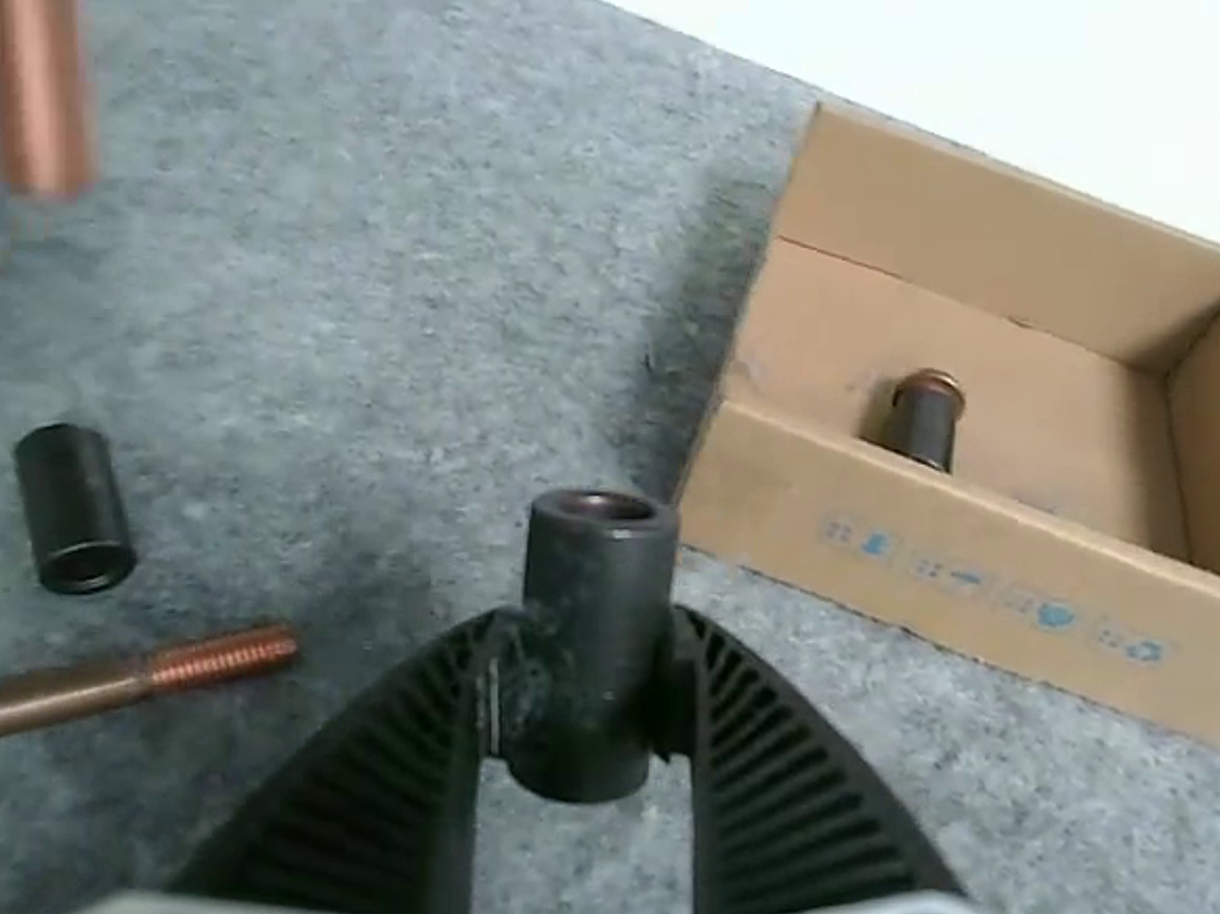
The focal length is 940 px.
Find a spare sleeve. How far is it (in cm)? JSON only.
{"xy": [72, 507], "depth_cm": 19.2}
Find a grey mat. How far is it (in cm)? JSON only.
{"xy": [362, 263], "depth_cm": 27.8}
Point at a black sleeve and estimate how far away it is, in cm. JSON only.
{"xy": [595, 557], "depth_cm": 11.1}
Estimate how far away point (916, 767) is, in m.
0.21
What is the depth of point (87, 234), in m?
0.26
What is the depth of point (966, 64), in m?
0.40
